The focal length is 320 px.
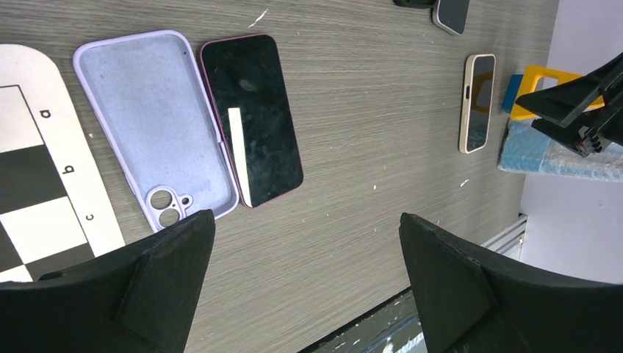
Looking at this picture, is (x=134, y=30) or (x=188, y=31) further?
(x=188, y=31)

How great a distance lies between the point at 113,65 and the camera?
0.704ft

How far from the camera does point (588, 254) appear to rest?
705 mm

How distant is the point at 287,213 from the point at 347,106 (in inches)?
5.34

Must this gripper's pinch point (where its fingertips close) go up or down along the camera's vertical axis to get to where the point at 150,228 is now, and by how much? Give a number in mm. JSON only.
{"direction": "down", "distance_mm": 23}

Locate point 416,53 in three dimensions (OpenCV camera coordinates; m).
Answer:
(0.133, -0.158, 0.402)

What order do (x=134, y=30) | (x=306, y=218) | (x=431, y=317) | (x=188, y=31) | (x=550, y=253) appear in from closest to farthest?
1. (x=431, y=317)
2. (x=134, y=30)
3. (x=188, y=31)
4. (x=306, y=218)
5. (x=550, y=253)

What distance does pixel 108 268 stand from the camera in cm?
7.8

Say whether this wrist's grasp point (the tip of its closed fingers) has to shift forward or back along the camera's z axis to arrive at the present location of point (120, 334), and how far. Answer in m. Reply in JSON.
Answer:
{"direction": "back", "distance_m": 0.073}

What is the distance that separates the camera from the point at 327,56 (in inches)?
12.69

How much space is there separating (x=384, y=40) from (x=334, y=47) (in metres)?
0.08

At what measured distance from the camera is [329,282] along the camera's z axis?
0.40 metres

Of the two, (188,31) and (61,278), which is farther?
(188,31)

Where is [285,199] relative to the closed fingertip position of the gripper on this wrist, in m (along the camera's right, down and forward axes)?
(-0.024, 0.005, 0.180)

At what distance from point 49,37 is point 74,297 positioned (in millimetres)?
208

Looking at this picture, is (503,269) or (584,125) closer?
(503,269)

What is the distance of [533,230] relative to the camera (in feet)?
2.58

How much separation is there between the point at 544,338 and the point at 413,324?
557 mm

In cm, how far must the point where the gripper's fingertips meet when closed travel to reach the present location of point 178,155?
15.1

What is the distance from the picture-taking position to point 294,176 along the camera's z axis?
1.046ft

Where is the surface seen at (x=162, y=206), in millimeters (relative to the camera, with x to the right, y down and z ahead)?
(-121, 23, 257)

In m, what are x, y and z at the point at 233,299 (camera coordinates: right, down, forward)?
(-0.079, 0.123, 0.319)

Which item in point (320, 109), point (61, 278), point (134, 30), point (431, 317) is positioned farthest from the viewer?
point (320, 109)

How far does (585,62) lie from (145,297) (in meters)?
0.85

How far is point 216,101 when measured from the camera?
0.26 meters

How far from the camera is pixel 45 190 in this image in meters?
0.21

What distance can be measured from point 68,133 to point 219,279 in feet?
0.57
